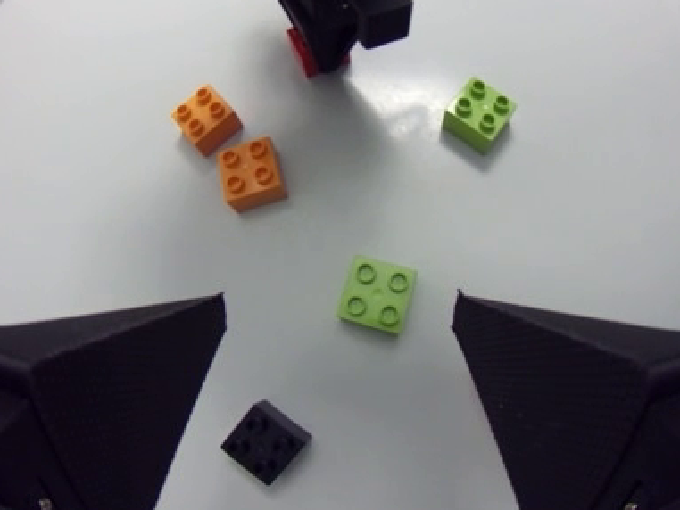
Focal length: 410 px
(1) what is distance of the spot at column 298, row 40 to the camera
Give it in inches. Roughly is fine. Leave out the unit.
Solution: 9
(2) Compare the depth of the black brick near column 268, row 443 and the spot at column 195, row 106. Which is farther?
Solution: spot at column 195, row 106
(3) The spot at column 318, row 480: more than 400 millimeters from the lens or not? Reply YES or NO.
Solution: NO
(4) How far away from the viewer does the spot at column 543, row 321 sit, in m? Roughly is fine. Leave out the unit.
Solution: 0.07
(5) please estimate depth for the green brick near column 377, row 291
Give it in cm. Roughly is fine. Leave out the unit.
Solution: 19
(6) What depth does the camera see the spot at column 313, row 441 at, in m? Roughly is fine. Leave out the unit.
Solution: 0.20
